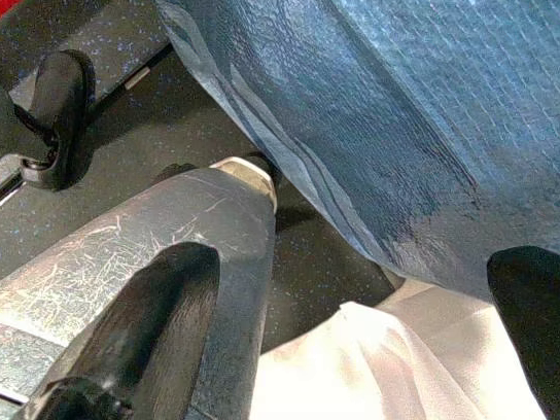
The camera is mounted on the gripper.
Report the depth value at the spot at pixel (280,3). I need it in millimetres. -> Approximately 136 millimetres.
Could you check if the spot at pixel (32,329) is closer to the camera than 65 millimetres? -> no
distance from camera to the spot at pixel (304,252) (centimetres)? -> Approximately 64.0 centimetres.
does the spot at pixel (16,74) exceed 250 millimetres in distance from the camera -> yes
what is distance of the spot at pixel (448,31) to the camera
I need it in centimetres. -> Its depth is about 9.0 centimetres.
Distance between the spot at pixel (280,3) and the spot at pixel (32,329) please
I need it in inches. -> About 4.6 inches, straight-line.
